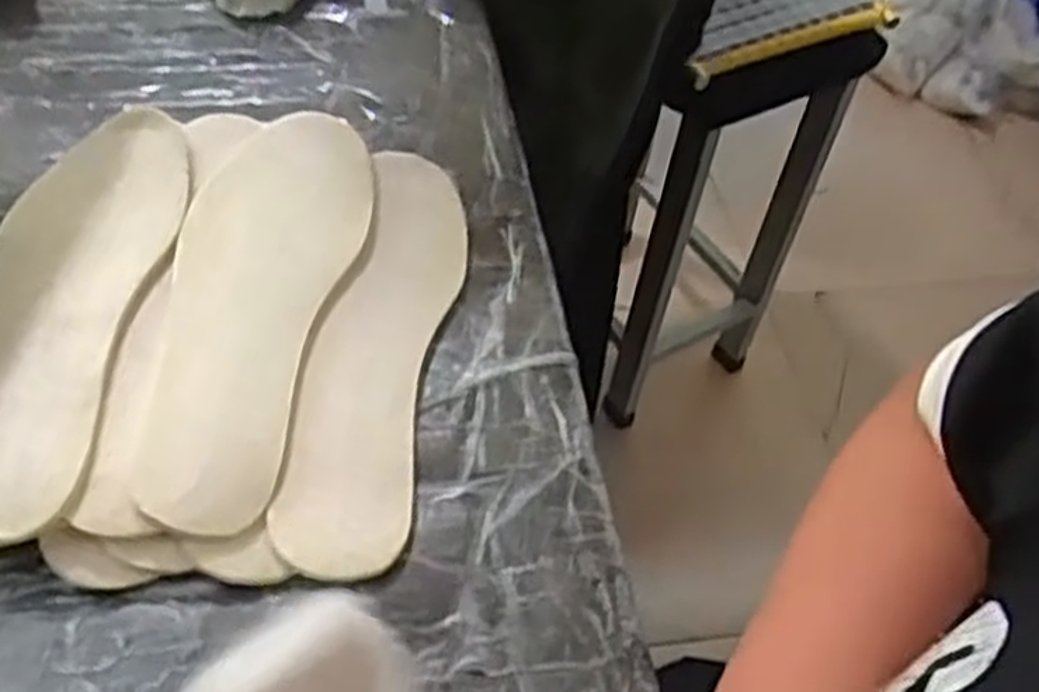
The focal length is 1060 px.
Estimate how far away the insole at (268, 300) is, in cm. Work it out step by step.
Opposite edges: (317, 114), (164, 527)
Actual size ≈ 21.7 cm
Apparent size = √((317 - 164)² + (527 - 114)²) = 440 px
Depth = focal length · actual size / apparent size = 1060 · 21.7 / 440 = 52.3 cm
